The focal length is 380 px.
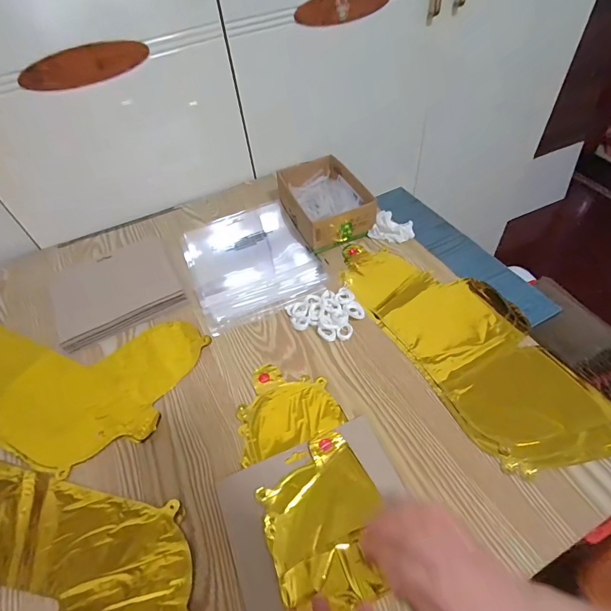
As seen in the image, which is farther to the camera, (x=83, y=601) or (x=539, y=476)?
(x=539, y=476)

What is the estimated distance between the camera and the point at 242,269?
2.196 feet

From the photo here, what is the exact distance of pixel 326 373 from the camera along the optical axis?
0.518 m

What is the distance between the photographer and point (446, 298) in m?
0.569

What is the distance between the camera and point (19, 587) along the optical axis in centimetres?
38.3

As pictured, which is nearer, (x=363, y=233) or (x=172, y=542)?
(x=172, y=542)

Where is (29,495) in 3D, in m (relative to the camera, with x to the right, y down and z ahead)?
(-0.324, 0.223, 0.442)

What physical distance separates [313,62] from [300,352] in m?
0.802

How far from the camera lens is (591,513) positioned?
0.387m

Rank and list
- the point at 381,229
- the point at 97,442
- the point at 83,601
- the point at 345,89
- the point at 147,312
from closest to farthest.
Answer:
the point at 83,601, the point at 97,442, the point at 147,312, the point at 381,229, the point at 345,89

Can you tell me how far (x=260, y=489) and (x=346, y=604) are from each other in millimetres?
132

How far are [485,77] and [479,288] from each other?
93.0 centimetres

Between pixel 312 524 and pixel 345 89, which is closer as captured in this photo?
pixel 312 524

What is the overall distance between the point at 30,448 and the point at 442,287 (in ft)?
1.982

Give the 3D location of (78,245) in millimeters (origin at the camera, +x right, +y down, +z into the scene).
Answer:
(-447, -118, 743)

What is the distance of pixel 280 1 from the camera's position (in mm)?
898

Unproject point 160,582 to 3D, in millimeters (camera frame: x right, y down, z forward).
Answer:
(-143, 274, 373)

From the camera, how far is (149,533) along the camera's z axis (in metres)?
0.402

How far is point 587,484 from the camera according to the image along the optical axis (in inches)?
15.93

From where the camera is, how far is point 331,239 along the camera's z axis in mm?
669

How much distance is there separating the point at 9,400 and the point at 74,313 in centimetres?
15.4

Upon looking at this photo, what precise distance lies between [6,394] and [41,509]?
0.190 m

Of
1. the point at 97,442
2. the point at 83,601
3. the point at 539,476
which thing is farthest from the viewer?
the point at 97,442
